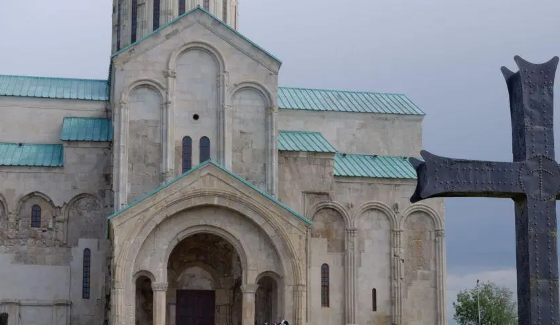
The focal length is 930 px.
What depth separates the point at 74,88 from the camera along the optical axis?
42594 mm

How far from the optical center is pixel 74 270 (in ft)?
123

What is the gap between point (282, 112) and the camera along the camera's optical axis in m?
42.7

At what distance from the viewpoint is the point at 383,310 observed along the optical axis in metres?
39.1

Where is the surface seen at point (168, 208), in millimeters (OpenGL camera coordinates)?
(-4035, -1659, -33392)

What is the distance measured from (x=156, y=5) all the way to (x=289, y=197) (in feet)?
34.5

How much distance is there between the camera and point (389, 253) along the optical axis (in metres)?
39.8

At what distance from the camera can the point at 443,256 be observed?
40.7 m

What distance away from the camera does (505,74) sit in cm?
1265

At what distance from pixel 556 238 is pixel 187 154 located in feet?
85.5

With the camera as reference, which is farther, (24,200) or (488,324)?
(488,324)

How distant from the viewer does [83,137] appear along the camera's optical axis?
3883cm

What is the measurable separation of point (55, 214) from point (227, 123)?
8.07 m

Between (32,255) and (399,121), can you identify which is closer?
(32,255)

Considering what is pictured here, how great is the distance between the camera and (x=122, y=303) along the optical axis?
32691mm

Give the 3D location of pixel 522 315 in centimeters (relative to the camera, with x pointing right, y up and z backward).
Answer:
(302, -191, -1187)

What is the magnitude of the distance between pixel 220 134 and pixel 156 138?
2557mm

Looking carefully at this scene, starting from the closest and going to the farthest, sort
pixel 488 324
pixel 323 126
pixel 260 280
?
pixel 260 280 → pixel 323 126 → pixel 488 324

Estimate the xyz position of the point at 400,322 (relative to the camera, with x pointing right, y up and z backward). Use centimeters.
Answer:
(496, -662, -3880)

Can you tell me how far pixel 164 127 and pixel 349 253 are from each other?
9.28 m

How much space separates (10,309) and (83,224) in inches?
180

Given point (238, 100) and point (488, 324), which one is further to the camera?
point (488, 324)

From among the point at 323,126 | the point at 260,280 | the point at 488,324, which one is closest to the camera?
the point at 260,280
